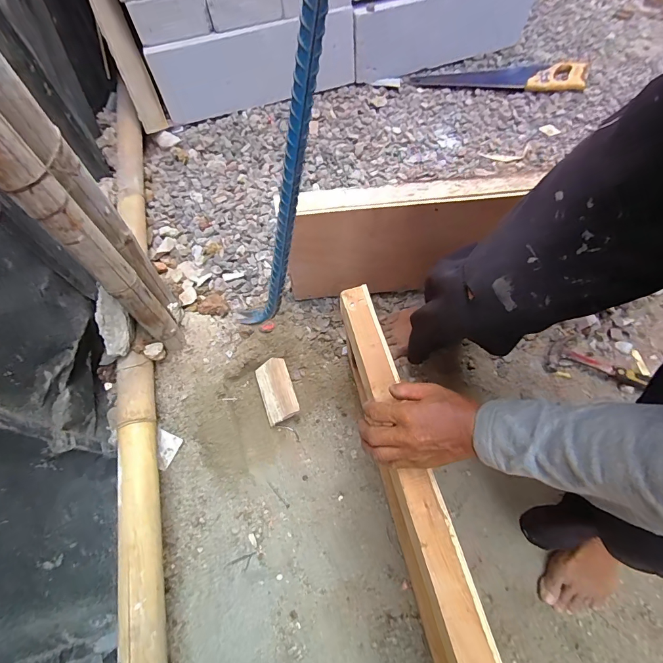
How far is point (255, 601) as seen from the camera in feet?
2.079

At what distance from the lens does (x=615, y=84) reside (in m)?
1.170

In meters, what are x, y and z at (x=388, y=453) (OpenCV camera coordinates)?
(0.064, 0.139, 0.422)

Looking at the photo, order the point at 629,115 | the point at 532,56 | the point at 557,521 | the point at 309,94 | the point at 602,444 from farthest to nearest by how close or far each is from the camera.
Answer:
the point at 532,56, the point at 557,521, the point at 629,115, the point at 309,94, the point at 602,444

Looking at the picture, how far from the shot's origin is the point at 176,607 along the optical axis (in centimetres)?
62.8

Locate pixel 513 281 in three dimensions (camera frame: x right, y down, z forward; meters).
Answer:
(0.181, -0.049, 0.372)

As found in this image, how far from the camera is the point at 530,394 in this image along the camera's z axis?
0.774 meters

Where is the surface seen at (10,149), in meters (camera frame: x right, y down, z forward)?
(-0.324, -0.184, 0.377)

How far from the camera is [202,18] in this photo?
1015 mm

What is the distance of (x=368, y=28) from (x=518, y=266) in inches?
44.62

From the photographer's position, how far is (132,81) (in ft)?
3.341

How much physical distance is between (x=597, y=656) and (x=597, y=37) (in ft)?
5.905

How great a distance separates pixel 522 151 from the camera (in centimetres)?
107.5

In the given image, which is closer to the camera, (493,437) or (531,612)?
(493,437)

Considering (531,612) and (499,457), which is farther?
(531,612)

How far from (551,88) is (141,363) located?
141.6 centimetres

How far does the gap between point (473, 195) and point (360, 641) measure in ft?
2.472

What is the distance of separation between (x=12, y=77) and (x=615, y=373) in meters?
1.072

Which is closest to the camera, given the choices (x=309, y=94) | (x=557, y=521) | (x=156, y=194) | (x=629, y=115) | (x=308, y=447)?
(x=309, y=94)

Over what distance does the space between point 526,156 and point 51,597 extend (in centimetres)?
137.2

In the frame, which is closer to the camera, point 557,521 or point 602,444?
point 602,444

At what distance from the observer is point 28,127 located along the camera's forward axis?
0.403 meters

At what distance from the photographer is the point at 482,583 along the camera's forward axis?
644 mm
